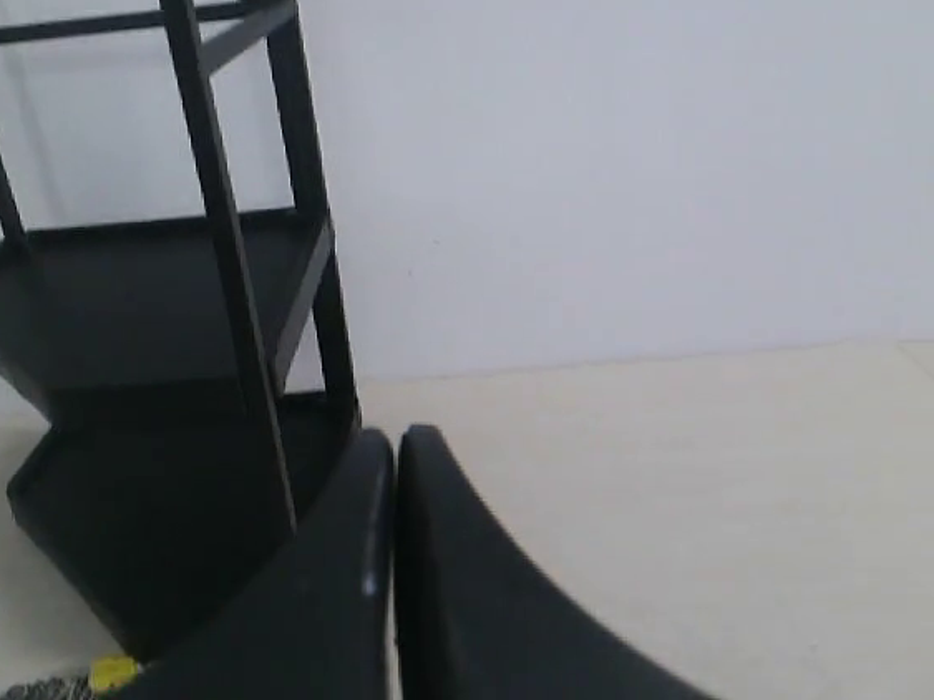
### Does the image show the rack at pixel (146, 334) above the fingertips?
Yes.

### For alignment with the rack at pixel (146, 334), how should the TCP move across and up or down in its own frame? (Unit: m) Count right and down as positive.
[-0.126, 0.106]

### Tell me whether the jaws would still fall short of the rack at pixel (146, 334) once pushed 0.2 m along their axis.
Yes.

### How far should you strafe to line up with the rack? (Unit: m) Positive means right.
-0.126

